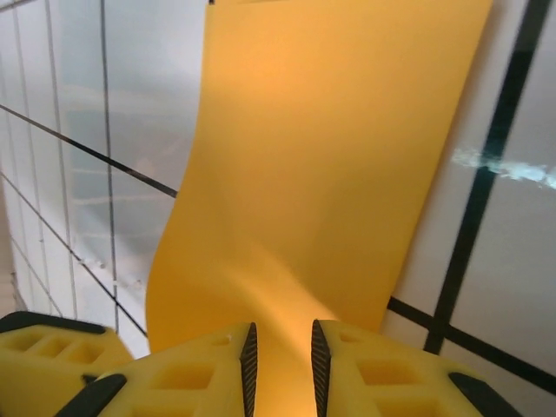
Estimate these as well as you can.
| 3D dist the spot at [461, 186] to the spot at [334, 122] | 3.7 cm |
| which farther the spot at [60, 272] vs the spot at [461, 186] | the spot at [60, 272] |
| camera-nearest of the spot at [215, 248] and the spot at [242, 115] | the spot at [242, 115] |
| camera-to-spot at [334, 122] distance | 9.4 cm |
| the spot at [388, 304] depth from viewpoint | 9.2 cm |
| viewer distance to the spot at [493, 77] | 6.7 cm |
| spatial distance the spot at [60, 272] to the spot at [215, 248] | 28.5 cm |
